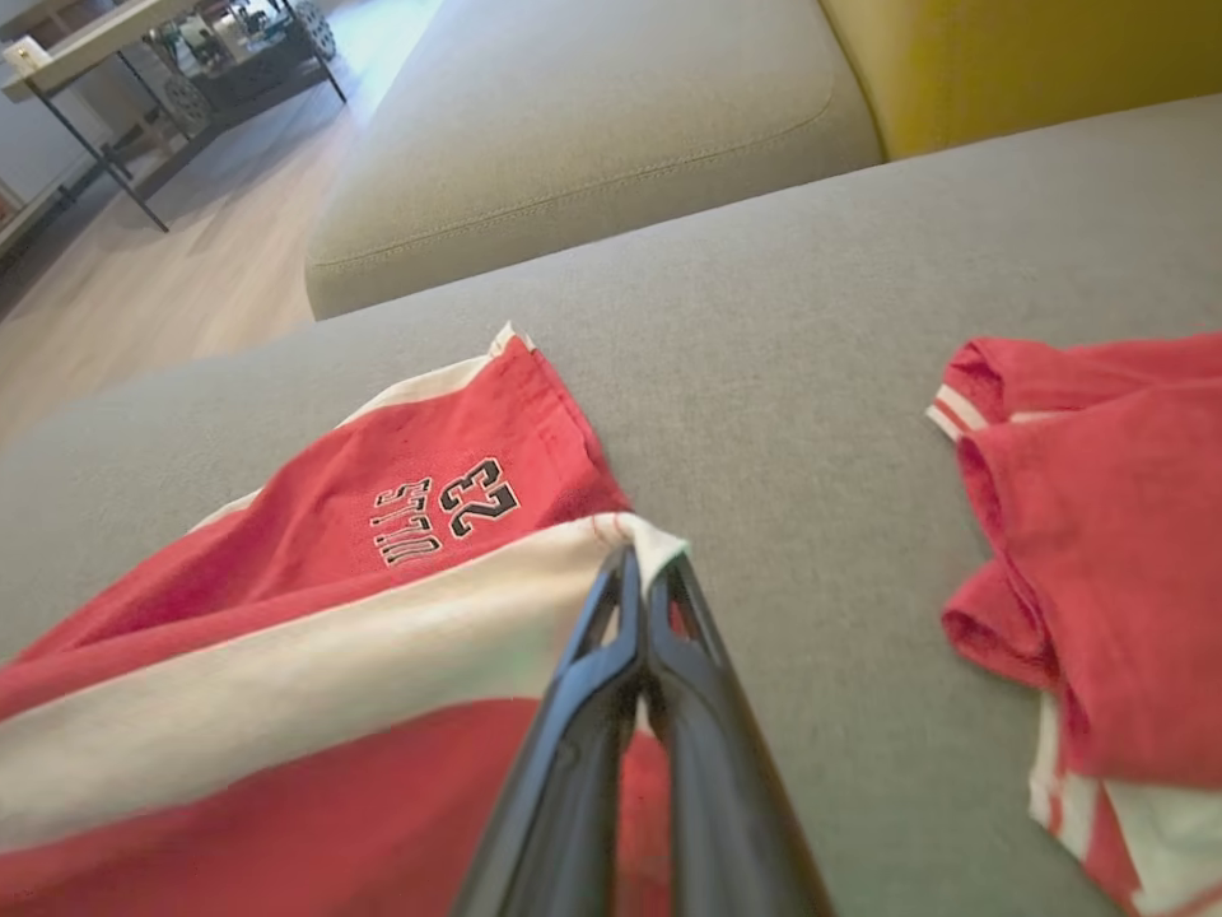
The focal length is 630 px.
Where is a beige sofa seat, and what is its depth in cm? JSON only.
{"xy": [587, 119], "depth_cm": 55.4}
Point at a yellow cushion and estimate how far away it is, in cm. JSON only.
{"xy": [976, 68], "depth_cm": 42.7}
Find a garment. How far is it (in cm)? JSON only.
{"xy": [1209, 473], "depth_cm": 16.9}
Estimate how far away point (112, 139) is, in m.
2.379
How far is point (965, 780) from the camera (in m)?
0.178
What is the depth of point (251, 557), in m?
0.284
